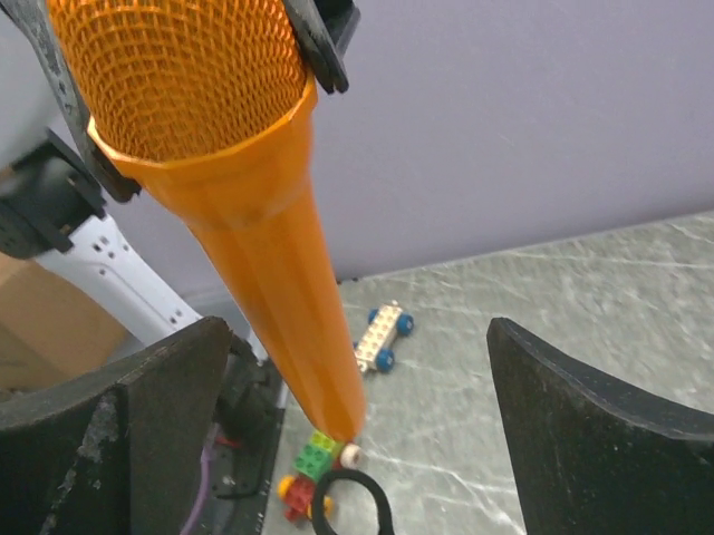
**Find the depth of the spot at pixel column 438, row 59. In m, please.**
0.614

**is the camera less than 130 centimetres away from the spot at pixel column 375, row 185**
yes

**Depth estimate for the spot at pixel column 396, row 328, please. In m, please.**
0.682

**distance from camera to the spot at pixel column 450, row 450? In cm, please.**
54.2

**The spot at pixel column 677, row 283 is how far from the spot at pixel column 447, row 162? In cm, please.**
34.7

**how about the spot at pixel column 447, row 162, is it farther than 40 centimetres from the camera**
yes

